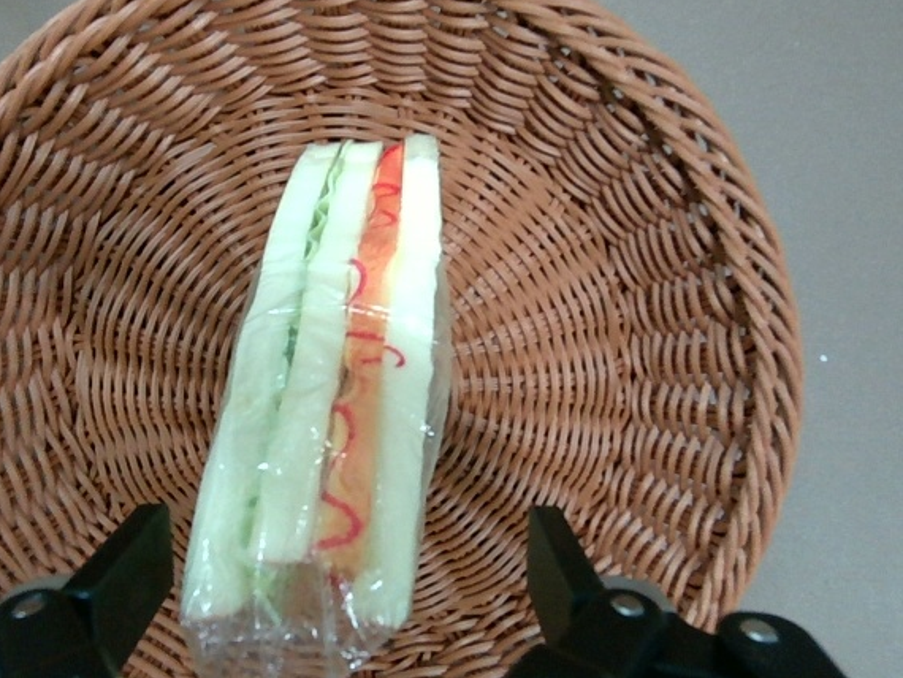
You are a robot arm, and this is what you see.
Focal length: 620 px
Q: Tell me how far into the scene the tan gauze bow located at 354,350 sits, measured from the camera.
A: Not in this picture
